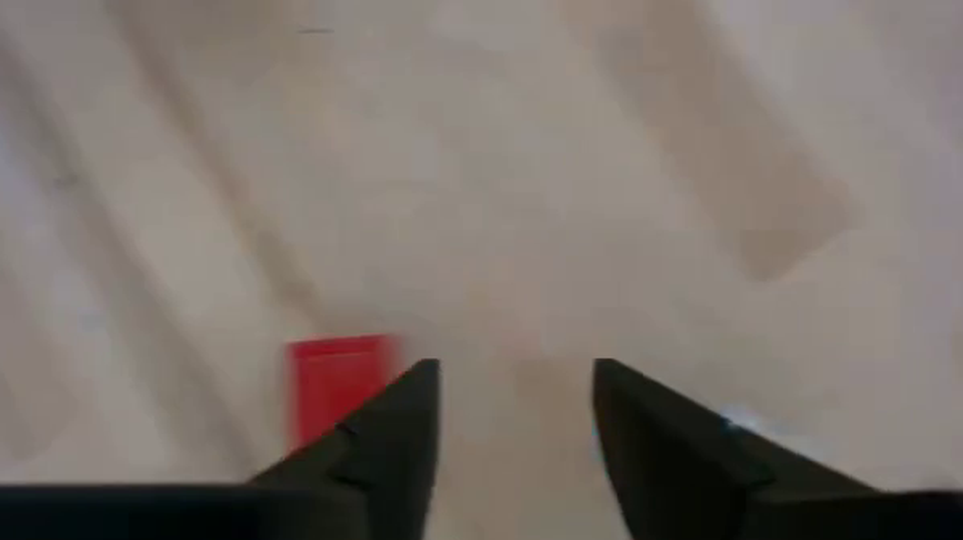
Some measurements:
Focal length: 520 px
Operator: hmm, the red block... left of my hand or right?
[A] right
[B] left
Robot: [B] left
Operator: how far do I still have to push forward to be even with the red block
[A] 71.0 centimeters
[B] 15.8 centimeters
[C] 7.4 centimeters
[D] 33.5 centimeters
Robot: [C] 7.4 centimeters
